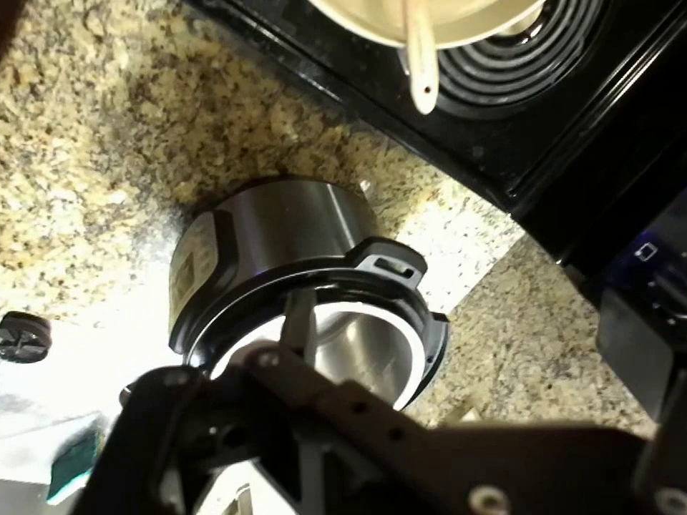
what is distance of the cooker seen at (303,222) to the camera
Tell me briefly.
It's 477 millimeters away.
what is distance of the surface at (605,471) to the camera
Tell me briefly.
It's 84 millimeters away.
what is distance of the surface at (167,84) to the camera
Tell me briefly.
It's 493 millimeters away.
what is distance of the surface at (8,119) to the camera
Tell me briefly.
It's 477 millimeters away.
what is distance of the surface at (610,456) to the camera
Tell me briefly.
It's 87 millimeters away.
